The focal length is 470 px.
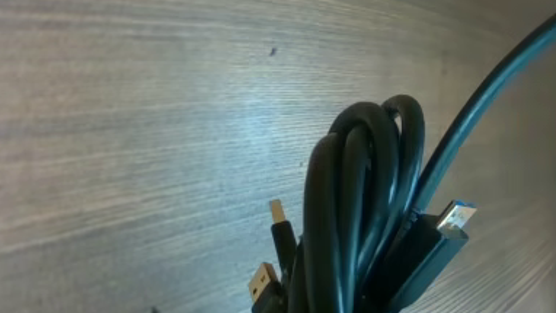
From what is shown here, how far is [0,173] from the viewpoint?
0.228m

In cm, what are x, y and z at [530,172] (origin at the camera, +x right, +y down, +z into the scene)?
(38.2, 2.4, 68.2)

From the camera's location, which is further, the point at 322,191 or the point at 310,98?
the point at 310,98

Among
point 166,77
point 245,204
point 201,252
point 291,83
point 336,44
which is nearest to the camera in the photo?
point 166,77

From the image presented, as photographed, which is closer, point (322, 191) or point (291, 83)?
point (322, 191)

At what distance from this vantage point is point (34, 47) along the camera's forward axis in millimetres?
233

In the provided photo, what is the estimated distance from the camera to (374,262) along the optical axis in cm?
9.6

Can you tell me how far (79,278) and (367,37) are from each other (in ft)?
0.932

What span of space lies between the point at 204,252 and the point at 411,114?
0.219 m

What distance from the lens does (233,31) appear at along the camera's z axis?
0.307 metres

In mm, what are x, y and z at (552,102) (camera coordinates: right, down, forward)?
(446, -88, 727)

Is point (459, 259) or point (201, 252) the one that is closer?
point (201, 252)

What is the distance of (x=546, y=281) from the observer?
0.773 m

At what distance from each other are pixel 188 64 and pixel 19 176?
10.9cm

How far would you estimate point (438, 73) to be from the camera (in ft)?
1.580

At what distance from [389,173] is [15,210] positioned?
19.9 cm

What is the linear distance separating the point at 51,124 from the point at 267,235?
0.159 meters

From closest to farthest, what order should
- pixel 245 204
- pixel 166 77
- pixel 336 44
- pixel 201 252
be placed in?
pixel 166 77 < pixel 201 252 < pixel 245 204 < pixel 336 44

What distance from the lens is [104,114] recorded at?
25.7cm

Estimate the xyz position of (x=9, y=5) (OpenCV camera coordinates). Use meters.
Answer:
(-0.122, -0.069, 0.225)

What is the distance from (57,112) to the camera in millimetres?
242

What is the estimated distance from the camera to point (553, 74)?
2.373 ft

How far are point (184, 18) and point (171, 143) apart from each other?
7.4cm
